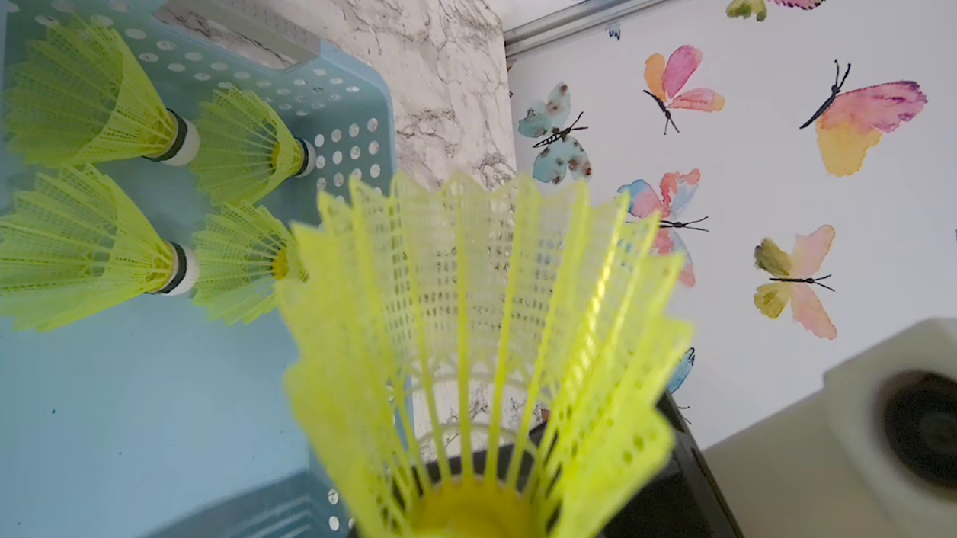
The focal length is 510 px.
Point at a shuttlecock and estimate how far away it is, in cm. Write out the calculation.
Pixel: (83, 254)
Opposite edges: (65, 168), (104, 310)
Apparent span = √((104 − 65)² + (310 − 168)²) = 147 px
Real span ≈ 6.0 cm
Depth = focal length × real span / apparent span = 510 × 6.0 / 147 = 20.8 cm
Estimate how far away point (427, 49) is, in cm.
57.7
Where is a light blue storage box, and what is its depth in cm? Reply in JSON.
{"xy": [123, 515], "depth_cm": 24.6}
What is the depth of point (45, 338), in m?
0.23
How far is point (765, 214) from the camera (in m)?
0.64
